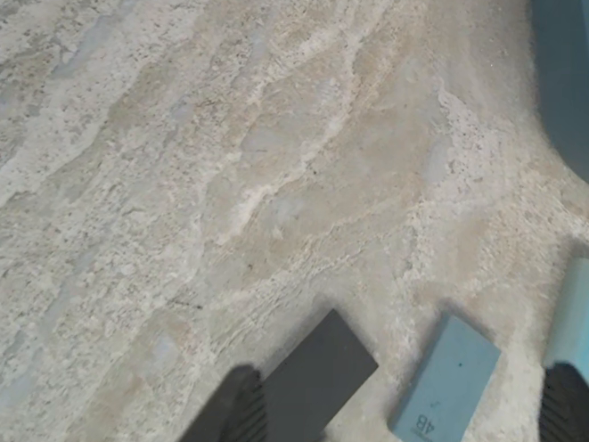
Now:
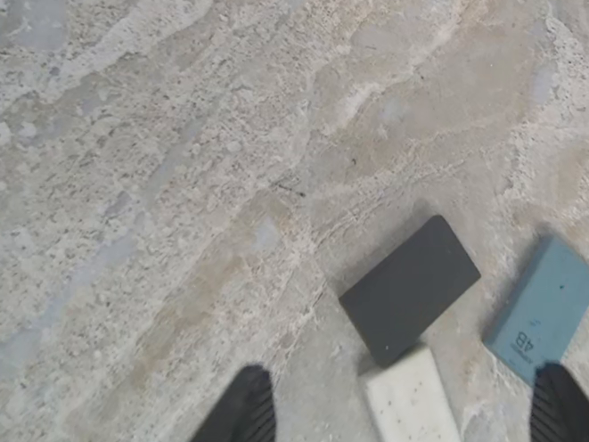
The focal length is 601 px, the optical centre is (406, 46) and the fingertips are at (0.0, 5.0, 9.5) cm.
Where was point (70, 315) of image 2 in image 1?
out of view
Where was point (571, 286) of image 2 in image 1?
[469, 363]
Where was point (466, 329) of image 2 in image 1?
[371, 415]
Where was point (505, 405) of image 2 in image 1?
out of view
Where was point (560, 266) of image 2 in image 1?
[457, 344]
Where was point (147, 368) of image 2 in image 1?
out of view
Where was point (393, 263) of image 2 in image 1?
[290, 366]
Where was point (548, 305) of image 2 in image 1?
[446, 385]
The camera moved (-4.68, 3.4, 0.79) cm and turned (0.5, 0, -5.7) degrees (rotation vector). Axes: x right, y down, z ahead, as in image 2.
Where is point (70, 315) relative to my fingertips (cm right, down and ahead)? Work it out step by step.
Match in image 1: out of view, so can't triangulate
Depth by eye ≈ 18.0 cm
Right of the camera ≈ -10.1 cm
Down from the camera ≈ 7.5 cm
Offset = (right, down, depth) − fingertips = (-10.1, 7.5, 18.0) − (0.0, 5.0, 9.5) = (-10.1, 2.5, 8.5) cm
Would the fingertips close on that exact spot? no
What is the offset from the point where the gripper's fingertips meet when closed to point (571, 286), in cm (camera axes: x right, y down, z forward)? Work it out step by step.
Match in image 1: (469, 363)
Lens distortion: small
With the camera's turn undone = (469, 363) rotated by (-0.5, 0, 5.7) degrees = (437, 374)
Disparity in x = 437 − 571 = -134 px
Pixels from centre = 437 − 406 = 31 px
Depth = (focal length × move right − pixels from centre × move ahead) / disparity = (601 × (-4.68) − 31 × 0.79) / (-134) = (-2812.68 − 24.49) / (-134) = -2837.17 / (-134) = 21.2 cm
Right of the camera ≈ 5.8 cm
Down from the camera ≈ 7.9 cm
Offset = (right, down, depth) − fingertips = (5.8, 7.9, 21.2) − (0.0, 5.0, 9.5) = (5.8, 2.9, 11.7) cm
Would the fingertips close on that exact spot? no
